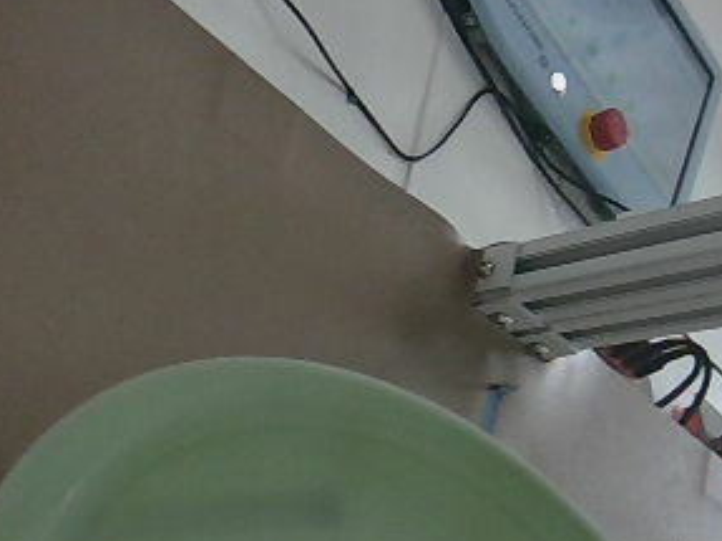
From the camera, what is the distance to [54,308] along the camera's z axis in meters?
0.381

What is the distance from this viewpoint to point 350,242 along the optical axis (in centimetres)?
50.1

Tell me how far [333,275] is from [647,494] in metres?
0.260

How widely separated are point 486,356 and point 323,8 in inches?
8.81

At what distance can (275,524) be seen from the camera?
26.6 cm

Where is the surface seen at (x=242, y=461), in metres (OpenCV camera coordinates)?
(-0.027, 0.044, 0.266)

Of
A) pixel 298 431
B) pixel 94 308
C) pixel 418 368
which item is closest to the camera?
pixel 298 431

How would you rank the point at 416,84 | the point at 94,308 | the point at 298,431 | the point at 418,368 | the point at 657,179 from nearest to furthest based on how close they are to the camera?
the point at 298,431 < the point at 94,308 < the point at 418,368 < the point at 416,84 < the point at 657,179

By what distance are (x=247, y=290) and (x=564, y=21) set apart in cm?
48.0

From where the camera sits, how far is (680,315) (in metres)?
0.539

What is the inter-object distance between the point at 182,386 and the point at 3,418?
131 mm

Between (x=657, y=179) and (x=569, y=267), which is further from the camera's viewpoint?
(x=657, y=179)

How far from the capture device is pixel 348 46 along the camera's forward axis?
0.665m

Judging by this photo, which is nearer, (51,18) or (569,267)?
(51,18)

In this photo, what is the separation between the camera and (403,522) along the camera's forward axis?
0.883ft

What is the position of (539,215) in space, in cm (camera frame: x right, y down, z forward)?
(11.5, -3.5, 76.8)

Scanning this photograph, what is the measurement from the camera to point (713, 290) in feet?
1.729

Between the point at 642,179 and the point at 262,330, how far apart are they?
0.500 meters

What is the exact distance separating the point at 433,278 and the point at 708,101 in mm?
465

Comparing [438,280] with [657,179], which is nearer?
[438,280]

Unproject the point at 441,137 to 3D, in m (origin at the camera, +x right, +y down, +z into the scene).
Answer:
(0.048, -0.079, 0.714)

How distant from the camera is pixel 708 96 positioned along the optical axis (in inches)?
36.34

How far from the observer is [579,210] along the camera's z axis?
0.820 metres
